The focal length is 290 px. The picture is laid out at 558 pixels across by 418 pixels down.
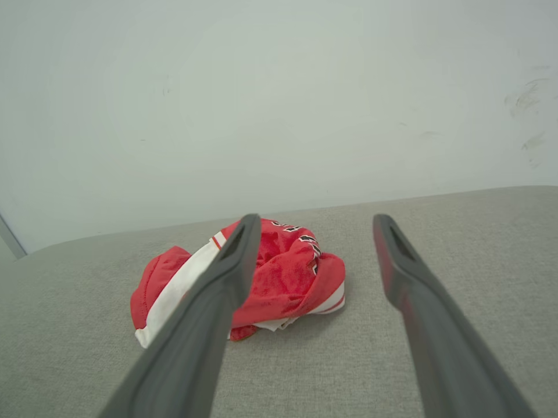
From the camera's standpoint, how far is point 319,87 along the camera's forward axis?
57.4 centimetres

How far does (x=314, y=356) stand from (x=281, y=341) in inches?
1.40

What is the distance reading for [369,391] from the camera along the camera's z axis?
7.85 inches

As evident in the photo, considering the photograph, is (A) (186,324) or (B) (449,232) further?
(B) (449,232)

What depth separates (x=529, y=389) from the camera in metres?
0.168

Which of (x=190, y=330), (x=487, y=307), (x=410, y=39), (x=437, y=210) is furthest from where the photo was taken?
(x=410, y=39)

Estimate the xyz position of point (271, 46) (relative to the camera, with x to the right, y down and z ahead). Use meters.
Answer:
(-0.014, -0.327, 0.564)

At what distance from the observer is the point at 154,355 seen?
6.2cm

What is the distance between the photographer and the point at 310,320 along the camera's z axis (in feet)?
0.878

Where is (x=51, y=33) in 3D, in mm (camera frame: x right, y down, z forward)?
(-514, -398, 667)

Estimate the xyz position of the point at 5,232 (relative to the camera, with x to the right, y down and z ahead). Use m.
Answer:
(-0.873, 0.075, 0.971)

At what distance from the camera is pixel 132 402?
0.054 m

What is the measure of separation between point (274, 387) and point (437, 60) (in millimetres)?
592

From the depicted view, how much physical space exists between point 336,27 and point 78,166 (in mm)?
739

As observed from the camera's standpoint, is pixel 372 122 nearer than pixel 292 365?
No

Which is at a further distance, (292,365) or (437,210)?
(437,210)

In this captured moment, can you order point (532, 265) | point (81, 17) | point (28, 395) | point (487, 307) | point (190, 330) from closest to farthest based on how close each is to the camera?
point (190, 330) < point (487, 307) < point (532, 265) < point (28, 395) < point (81, 17)

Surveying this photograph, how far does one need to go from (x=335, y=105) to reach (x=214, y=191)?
36.3 centimetres

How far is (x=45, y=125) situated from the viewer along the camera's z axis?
0.774 metres

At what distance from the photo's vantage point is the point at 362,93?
558 mm

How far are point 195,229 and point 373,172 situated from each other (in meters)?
0.394

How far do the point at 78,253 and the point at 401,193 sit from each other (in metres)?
0.673

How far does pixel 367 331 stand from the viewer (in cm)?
24.1
